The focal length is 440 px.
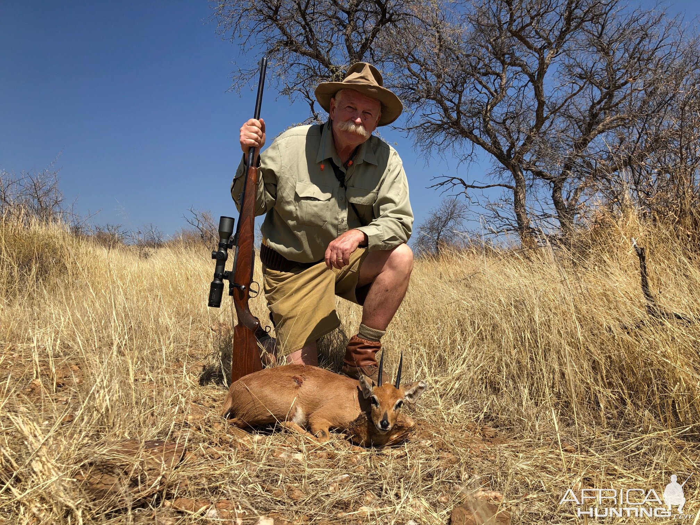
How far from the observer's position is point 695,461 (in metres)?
2.64

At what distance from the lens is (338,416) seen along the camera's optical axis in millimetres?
2947

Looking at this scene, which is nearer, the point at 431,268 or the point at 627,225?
the point at 627,225

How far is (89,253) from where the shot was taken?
27.8ft

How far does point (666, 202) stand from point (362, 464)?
5954 mm

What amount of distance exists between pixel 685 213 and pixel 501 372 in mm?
3914

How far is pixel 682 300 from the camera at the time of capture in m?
3.65

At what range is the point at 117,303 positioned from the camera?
204 inches

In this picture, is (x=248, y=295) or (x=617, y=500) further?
(x=248, y=295)

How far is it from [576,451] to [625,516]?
0.67 metres

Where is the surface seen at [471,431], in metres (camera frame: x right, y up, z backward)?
(0.89, -1.24, -3.25)

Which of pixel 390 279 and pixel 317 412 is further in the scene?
pixel 390 279

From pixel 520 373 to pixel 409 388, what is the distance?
1.55 metres

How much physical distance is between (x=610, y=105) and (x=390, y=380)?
15.9 meters

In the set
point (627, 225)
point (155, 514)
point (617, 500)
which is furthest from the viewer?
point (627, 225)

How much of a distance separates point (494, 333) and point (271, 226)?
2.46 metres

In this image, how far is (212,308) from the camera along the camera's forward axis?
19.2 ft

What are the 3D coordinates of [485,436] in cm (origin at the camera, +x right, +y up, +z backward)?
(97, -125, -318)

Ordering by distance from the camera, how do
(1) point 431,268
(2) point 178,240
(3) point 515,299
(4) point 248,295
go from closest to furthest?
(4) point 248,295, (3) point 515,299, (1) point 431,268, (2) point 178,240

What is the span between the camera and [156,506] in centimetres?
206

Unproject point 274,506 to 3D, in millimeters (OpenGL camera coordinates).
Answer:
(-375, -1206, -2193)

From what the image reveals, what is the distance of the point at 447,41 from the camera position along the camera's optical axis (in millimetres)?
15570

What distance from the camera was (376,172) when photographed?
4234mm
